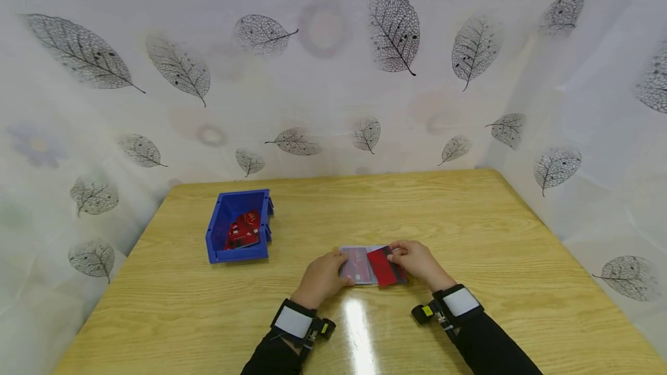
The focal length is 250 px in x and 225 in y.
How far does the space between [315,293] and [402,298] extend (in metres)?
0.183

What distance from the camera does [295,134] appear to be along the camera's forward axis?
2.053 feet

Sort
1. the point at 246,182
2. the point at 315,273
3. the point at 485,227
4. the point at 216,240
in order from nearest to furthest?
the point at 315,273 < the point at 216,240 < the point at 485,227 < the point at 246,182

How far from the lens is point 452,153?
27.83 inches

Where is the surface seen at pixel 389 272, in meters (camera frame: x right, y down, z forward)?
(0.113, 0.191, 0.501)

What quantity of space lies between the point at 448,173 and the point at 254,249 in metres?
0.590

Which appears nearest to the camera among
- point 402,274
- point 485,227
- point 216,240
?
point 402,274

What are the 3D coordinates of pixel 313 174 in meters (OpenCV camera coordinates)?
(-0.064, -0.042, 0.747)

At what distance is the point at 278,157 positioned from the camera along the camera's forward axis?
0.682m

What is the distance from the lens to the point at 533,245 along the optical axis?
0.558m

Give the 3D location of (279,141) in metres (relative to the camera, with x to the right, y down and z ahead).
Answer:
(-0.141, -0.133, 0.637)

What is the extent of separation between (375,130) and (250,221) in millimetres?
409

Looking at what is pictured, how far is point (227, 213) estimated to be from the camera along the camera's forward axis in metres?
0.621

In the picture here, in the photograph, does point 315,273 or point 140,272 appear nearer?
point 315,273

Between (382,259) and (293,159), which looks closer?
(382,259)

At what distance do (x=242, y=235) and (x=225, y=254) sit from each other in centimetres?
7.2

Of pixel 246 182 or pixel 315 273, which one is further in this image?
pixel 246 182

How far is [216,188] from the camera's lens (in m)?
0.729

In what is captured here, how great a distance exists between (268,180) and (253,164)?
0.071 m

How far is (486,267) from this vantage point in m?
0.524

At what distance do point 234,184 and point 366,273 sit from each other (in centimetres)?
47.9

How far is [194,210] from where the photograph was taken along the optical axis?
672mm

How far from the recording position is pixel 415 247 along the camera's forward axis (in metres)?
0.472
